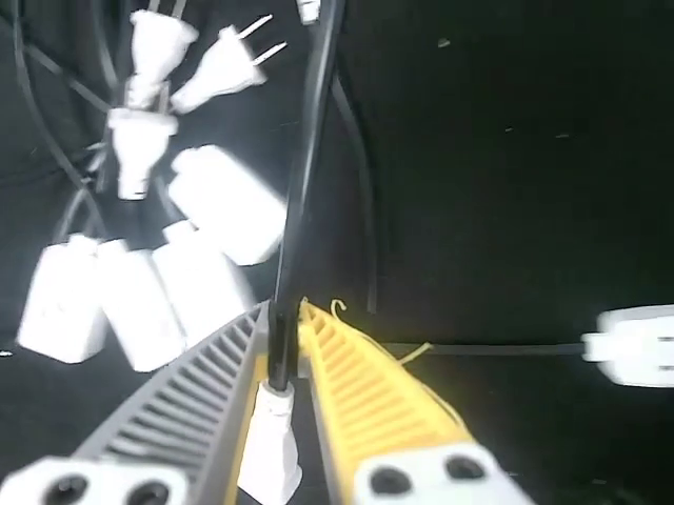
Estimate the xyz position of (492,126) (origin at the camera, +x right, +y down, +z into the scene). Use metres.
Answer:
(0.070, -0.049, 0.200)

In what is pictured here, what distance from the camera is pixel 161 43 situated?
0.679 ft

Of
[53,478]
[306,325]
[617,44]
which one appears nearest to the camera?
[53,478]

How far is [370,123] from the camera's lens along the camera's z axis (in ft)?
0.679

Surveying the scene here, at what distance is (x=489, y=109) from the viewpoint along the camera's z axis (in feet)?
0.655

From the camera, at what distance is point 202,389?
0.304 ft

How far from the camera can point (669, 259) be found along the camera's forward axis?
0.197m

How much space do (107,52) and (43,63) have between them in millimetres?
36

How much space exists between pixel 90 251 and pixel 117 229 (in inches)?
0.75

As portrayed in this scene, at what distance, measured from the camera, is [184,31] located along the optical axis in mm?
209

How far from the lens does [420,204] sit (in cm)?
20.8

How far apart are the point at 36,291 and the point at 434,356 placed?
0.592ft

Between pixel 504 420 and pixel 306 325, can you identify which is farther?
pixel 504 420

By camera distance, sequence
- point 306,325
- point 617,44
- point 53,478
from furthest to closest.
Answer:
point 617,44
point 306,325
point 53,478

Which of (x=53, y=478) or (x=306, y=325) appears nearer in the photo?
(x=53, y=478)

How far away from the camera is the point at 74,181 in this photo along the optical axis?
225mm

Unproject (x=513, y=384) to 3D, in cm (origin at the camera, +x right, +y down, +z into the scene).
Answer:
(8.3, 6.1, 21.1)

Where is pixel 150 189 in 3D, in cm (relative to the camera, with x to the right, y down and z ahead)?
(-8.1, -2.6, 22.2)

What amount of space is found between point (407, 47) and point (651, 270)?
137 mm

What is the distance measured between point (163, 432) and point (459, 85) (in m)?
0.175

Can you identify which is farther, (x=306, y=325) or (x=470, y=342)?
(x=470, y=342)

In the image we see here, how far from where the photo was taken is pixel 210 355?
10.5 cm

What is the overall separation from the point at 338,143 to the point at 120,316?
0.385 ft
